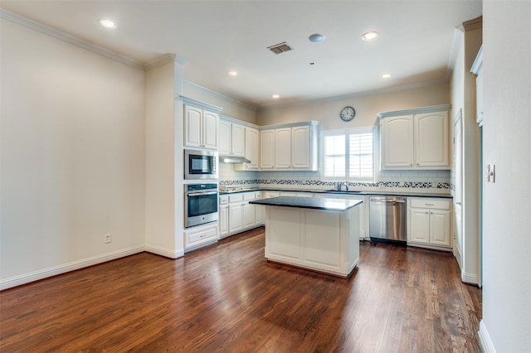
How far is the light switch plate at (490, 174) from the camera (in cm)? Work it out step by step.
Opposite edges: (490, 164), (490, 182)
Actual span ≈ 12.3 cm
Span in pixels = 182 − 164 = 18 px
Focal length ≈ 260 px
Distance = focal length × actual span ÷ span in pixels = 260 × 12.3 ÷ 18 = 177.7 cm
